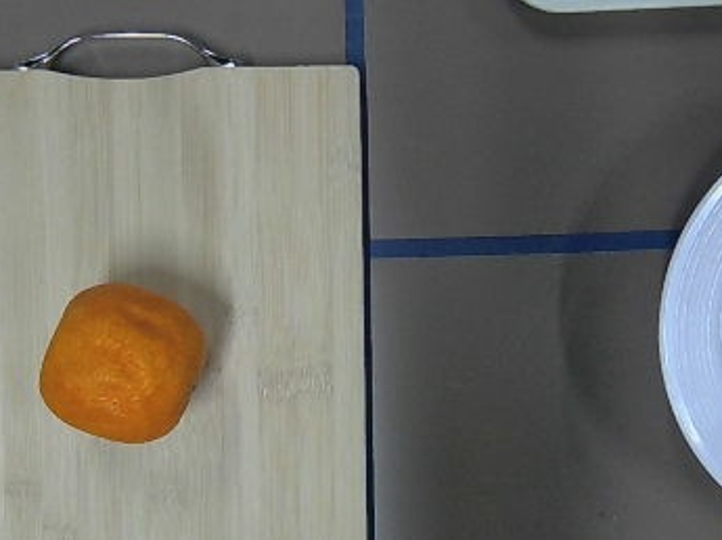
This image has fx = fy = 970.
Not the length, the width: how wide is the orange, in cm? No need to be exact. 7 cm.
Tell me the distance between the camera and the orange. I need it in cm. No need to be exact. 44 cm.
